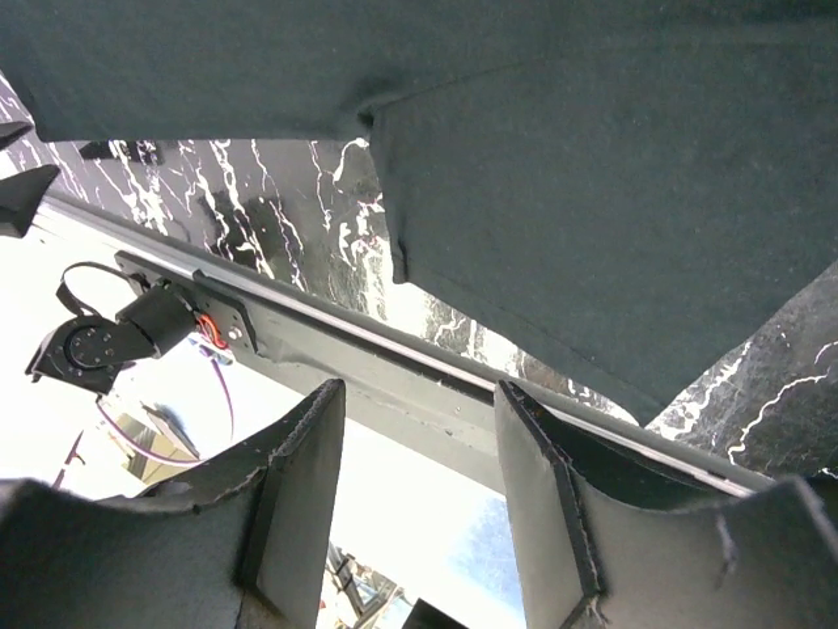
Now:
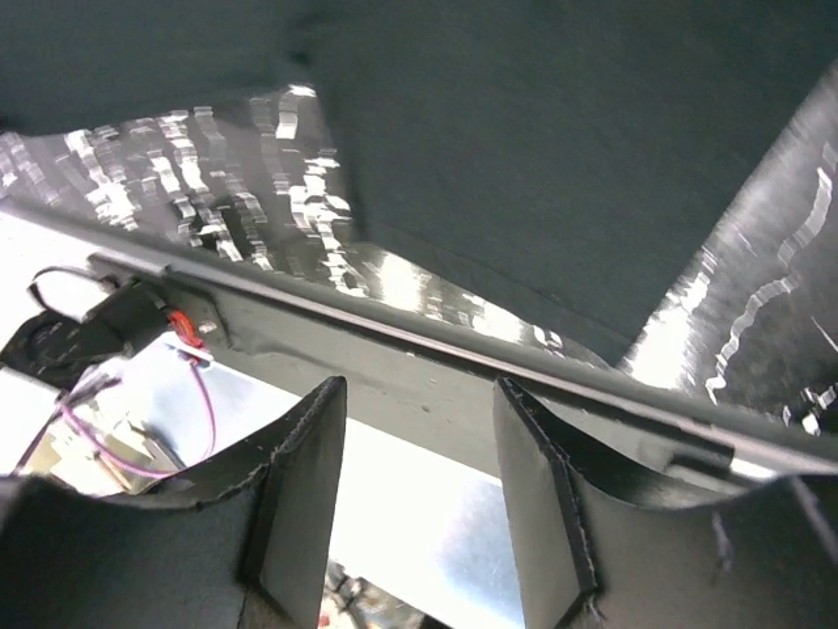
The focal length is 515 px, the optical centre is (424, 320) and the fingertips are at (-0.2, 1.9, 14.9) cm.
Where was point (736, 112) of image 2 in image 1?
[796, 229]
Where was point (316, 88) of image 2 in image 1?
[376, 144]
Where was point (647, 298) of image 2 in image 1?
[683, 372]
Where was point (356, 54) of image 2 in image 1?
[422, 122]
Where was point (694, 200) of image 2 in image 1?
[742, 297]
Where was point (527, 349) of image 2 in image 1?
[555, 395]
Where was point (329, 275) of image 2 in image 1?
[365, 305]
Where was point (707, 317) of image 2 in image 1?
[740, 397]
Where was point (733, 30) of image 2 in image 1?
[803, 160]
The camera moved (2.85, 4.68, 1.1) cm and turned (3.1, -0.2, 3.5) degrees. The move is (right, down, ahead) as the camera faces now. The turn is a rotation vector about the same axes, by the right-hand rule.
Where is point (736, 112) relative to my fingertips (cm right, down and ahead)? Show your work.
Match in image 1: (796, 229)
Lens distortion: small
With the camera's turn undone = (796, 229) rotated by (-3.1, 0.2, -3.5) degrees = (790, 235)
Shift in y = 235 - 112 = 123 px
Pixels from centre = 235 - 320 = -85 px
Depth = (focal length * move down - pixels from centre * move ahead) / shift = (515 * 4.68 - (-85) * 1.1) / 123 = (2410.2 - (-93.5)) / 123 = 2503.7 / 123 = 20.4 cm
Right of the camera ≈ 12.6 cm
Down from the camera ≈ -8.3 cm
Offset = (right, down, depth) - fingertips = (12.6, -8.3, 20.4) - (-0.2, 1.9, 14.9) = (12.8, -10.2, 5.5) cm
Between the fingers? no
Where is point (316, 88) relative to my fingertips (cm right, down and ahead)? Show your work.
Match in image 1: (376, 144)
Lens distortion: small
With the camera's turn undone = (376, 144) rotated by (-3.1, 0.2, -3.5) degrees = (369, 178)
Shift in y = 178 - 88 = 90 px
Pixels from centre = 178 - 320 = -142 px
Depth = (focal length * move down - pixels from centre * move ahead) / shift = (515 * 4.68 - (-142) * 1.1) / 90 = (2410.2 - (-156.2)) / 90 = 2566.4 / 90 = 28.5 cm
Right of the camera ≈ -6.1 cm
Down from the camera ≈ -13.0 cm
Offset = (right, down, depth) - fingertips = (-6.1, -13.0, 28.5) - (-0.2, 1.9, 14.9) = (-5.9, -14.9, 13.6) cm
Between the fingers? no
